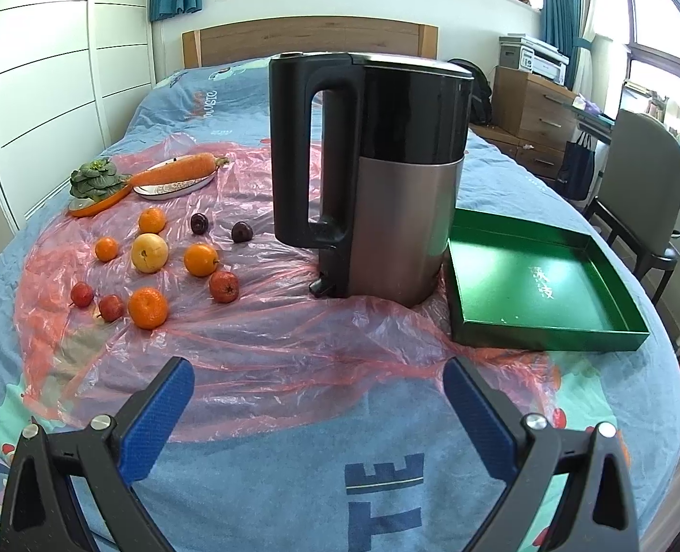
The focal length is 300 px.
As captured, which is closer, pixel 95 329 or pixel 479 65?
pixel 95 329

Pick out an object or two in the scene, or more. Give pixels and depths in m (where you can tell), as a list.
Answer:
- empty green tray [539,280]: 0.334 m
- chair [640,180]

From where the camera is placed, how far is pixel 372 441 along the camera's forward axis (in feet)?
0.640

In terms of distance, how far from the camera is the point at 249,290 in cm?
30.6

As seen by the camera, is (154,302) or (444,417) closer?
(444,417)

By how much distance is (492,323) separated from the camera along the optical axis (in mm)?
242

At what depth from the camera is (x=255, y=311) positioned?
11.04 inches

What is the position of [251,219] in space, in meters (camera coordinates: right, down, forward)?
(-0.121, -0.078, 0.390)

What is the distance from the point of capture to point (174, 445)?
0.578 ft

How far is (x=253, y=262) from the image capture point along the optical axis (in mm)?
337

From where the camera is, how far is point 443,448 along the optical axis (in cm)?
18.8

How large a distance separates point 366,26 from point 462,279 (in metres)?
1.718

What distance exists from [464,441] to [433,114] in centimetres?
24.4

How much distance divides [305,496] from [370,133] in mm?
262

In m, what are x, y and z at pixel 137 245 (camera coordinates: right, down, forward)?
(-0.257, -0.038, 0.312)

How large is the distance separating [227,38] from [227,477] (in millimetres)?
1996

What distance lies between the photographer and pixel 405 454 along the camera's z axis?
187 mm

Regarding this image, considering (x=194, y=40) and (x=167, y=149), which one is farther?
(x=194, y=40)
